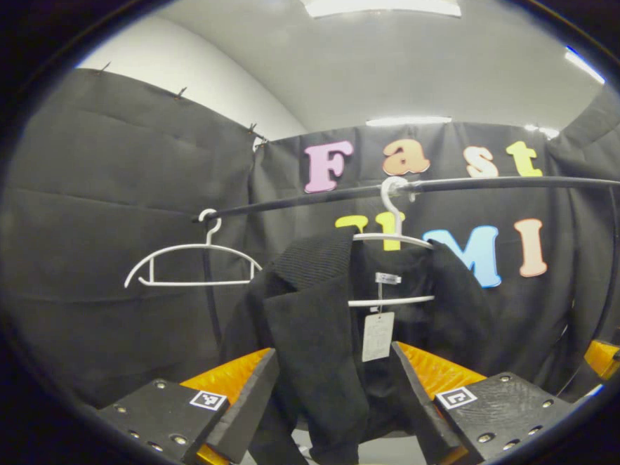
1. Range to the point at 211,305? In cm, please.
52.4 centimetres
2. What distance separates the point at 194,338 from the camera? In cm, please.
90.1 centimetres
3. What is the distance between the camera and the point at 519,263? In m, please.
0.589 metres
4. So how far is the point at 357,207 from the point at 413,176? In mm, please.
321 millimetres
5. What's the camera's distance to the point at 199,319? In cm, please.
95.9 centimetres
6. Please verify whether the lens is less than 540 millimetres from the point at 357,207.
no
